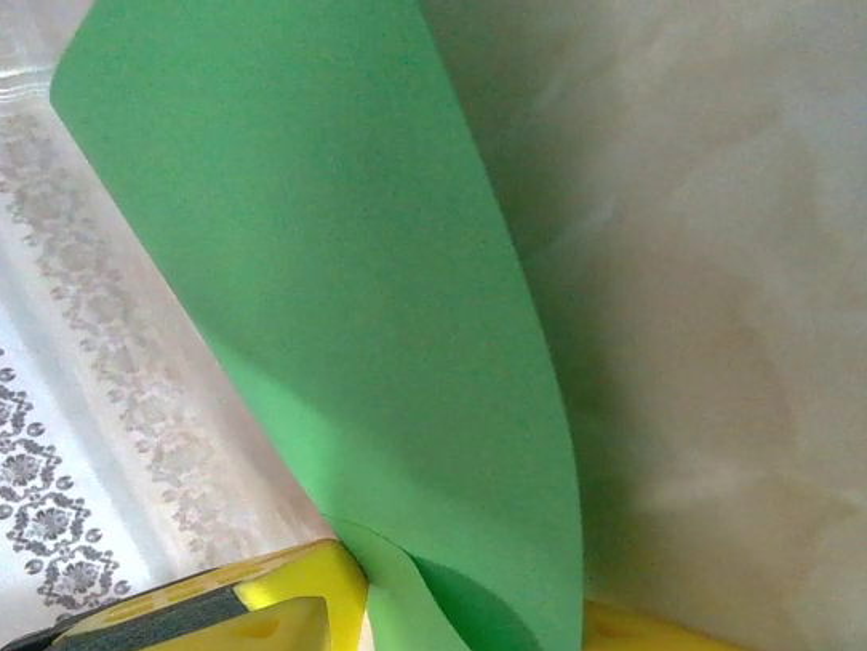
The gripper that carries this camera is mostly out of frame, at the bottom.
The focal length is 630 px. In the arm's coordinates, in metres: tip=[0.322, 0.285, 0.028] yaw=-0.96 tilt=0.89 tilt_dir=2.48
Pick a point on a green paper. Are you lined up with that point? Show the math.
Green paper: pixel (279, 144)
Where the gripper would land if it went straight down: (494, 584)
Error right in the image ≈ -0.037 m
Error up in the image ≈ 0.061 m
Image right, in the arm's axes = (cos(yaw), sin(yaw)) = (cos(-0.96), sin(-0.96)) = (0.574, -0.819)
Image up, in the arm's axes = (-sin(yaw), cos(yaw)) = (0.819, 0.574)
Move = error right × image right + error up × image up = -0.037 × (0.574, -0.819) + 0.061 × (0.819, 0.574) = (0.029, 0.065) m
Goal = tip + move = (0.322, 0.285) + (0.029, 0.065) = (0.351, 0.350) m
Distance to move = √(0.029² + 0.065²) = 0.071 m
Lined up (within 0.02 m)? 0.071 ≥ 0.02, so no
